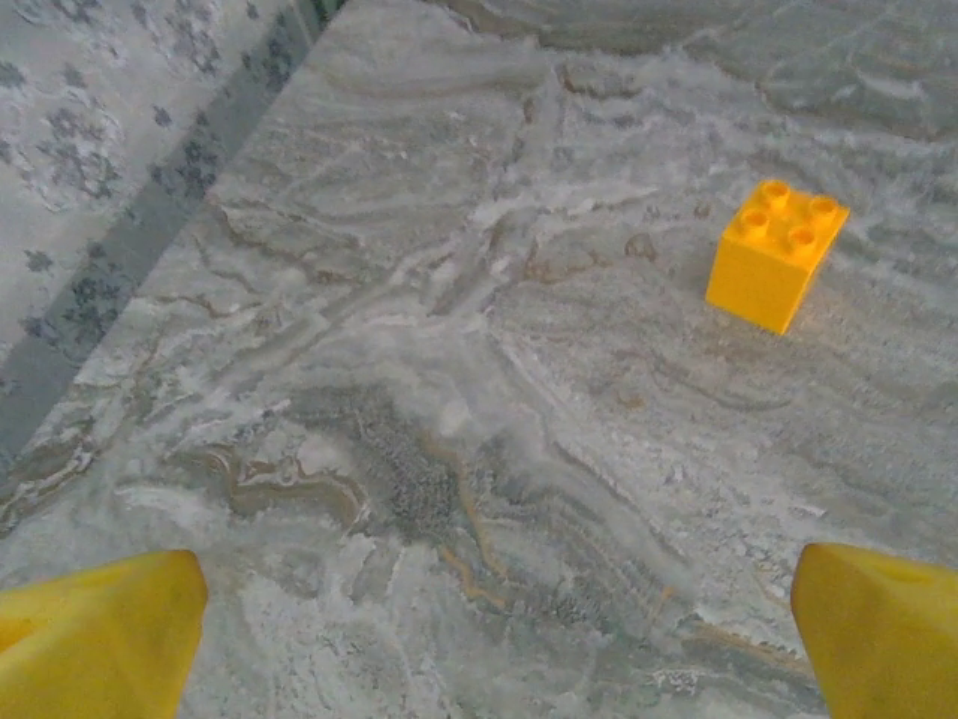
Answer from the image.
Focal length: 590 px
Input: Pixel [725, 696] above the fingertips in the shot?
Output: no
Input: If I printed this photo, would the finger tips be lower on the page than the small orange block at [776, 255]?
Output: yes
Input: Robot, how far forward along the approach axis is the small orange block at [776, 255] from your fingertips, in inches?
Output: 4.9 in
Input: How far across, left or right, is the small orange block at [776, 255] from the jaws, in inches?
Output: right by 3.7 in
